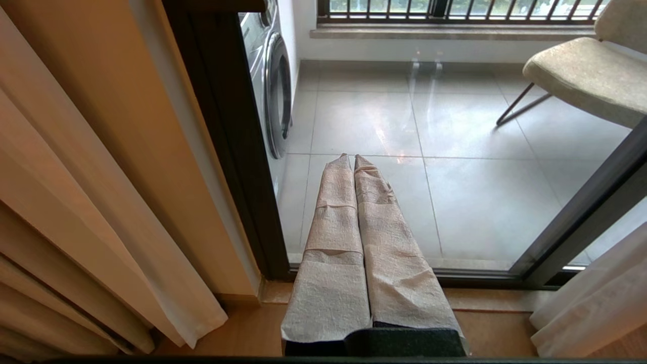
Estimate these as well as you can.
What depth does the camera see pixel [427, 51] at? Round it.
193 centimetres, roughly.

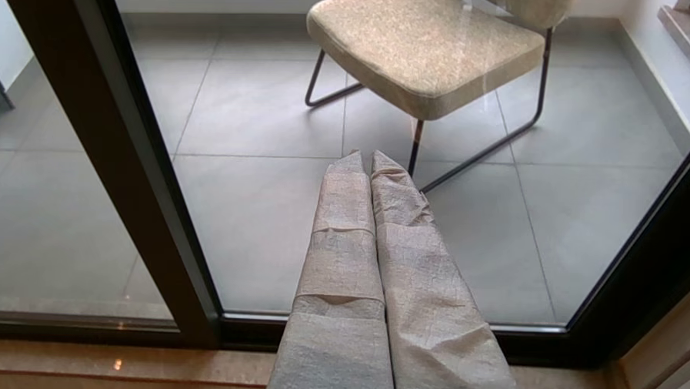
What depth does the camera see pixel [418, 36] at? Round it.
140 centimetres, roughly.

